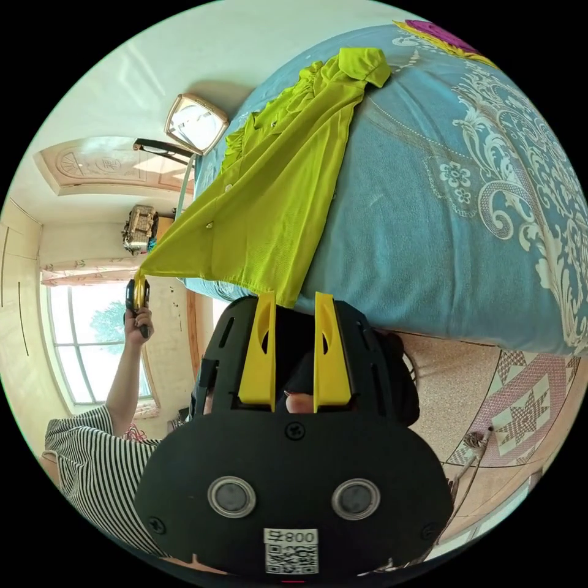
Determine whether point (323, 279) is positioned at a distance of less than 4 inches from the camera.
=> no
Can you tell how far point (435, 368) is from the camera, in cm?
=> About 44.6 centimetres.
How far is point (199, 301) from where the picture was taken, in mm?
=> Its depth is about 2506 millimetres.
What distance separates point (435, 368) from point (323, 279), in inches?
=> 22.4 inches
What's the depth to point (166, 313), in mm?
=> Maybe 2245 millimetres.
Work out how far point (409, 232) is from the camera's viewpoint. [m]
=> Roughly 0.134 metres.
